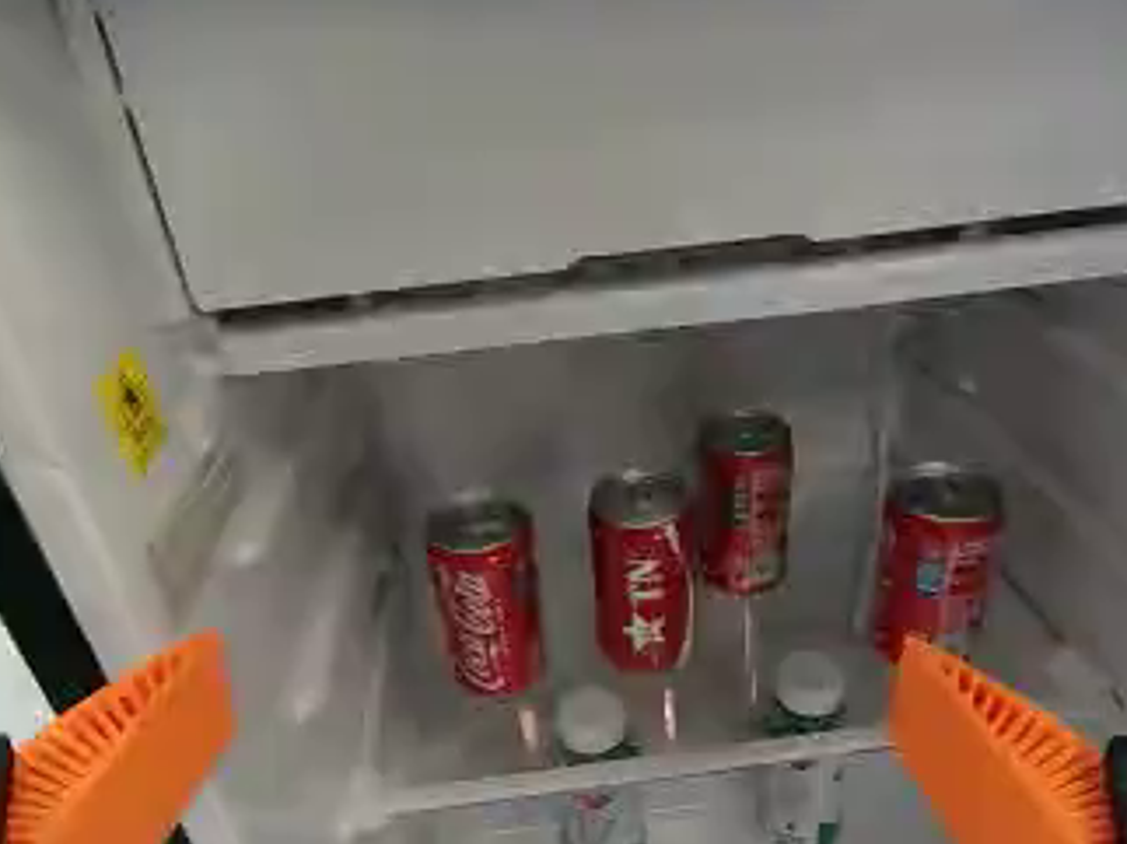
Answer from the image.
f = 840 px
Prompt: To push the fridge at x=323, y=89 off the farther of the photo's left and right edges, which side of it do I poke, right or left?
Response: Left

Prompt: Which half of the photo should I crop off to keep the fridge at x=323, y=89, right or left?
Response: Right

